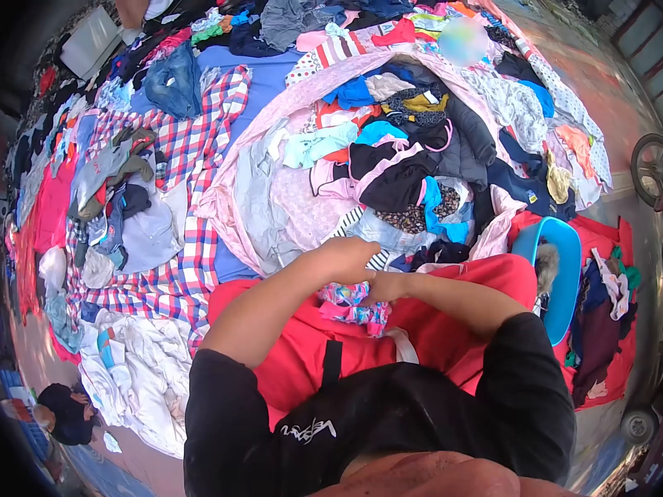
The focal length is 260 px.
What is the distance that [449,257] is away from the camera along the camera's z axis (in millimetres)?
814

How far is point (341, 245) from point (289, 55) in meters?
1.238

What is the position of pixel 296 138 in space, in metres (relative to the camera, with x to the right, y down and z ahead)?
(-0.147, -0.442, 0.955)

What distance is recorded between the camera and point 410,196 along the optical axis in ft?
2.784

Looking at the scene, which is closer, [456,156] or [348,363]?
[348,363]

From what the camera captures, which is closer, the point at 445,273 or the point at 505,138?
the point at 445,273

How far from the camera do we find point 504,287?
413 mm

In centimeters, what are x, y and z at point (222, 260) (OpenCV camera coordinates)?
(-42.1, 5.0, 92.2)

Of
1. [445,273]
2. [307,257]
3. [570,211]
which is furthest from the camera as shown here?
[570,211]

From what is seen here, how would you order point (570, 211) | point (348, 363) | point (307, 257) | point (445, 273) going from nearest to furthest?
point (307, 257), point (348, 363), point (445, 273), point (570, 211)

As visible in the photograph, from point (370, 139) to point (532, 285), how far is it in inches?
28.81

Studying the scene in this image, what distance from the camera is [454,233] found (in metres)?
0.826

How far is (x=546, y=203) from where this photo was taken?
81.3cm

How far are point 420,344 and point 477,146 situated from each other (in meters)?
0.740

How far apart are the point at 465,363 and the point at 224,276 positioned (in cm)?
85.6

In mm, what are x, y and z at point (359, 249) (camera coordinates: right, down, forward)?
(46, 2, 423)

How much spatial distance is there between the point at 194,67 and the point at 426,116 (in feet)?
4.414

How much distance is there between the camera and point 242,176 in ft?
3.159

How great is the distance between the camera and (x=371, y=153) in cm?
85.7

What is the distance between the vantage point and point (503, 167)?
809mm

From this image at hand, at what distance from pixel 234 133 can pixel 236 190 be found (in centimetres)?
30.7

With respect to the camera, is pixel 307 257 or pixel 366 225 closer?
pixel 307 257

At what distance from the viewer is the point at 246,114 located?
107.5 centimetres
